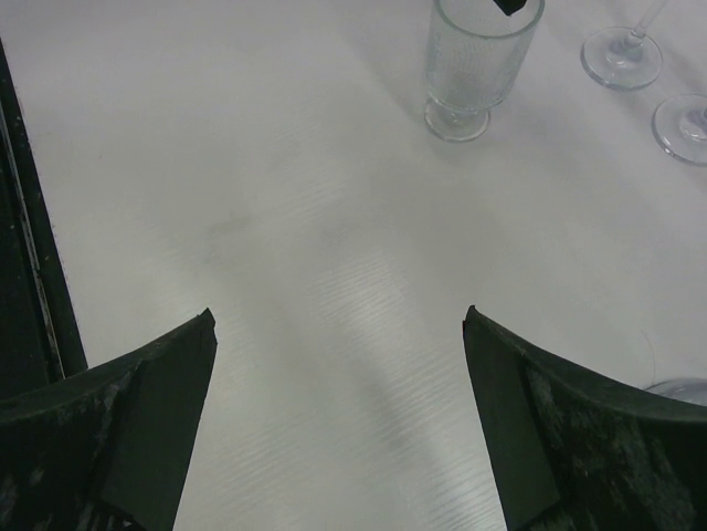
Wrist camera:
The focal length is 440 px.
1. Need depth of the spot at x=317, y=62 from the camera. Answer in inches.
15.6 in, roughly.
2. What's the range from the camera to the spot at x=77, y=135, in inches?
15.0 in.
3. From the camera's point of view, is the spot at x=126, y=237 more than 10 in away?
yes
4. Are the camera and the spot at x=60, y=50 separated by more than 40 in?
no
